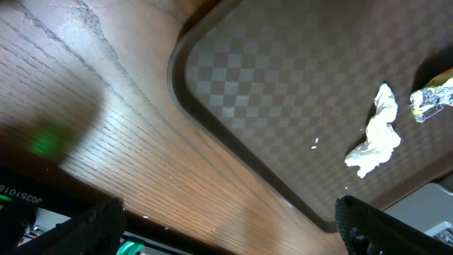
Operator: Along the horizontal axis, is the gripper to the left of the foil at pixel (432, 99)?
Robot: Yes
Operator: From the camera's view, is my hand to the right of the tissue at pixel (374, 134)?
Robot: No
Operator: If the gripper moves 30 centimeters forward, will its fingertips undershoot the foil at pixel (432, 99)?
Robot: No
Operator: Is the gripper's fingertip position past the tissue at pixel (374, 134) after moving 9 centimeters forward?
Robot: No
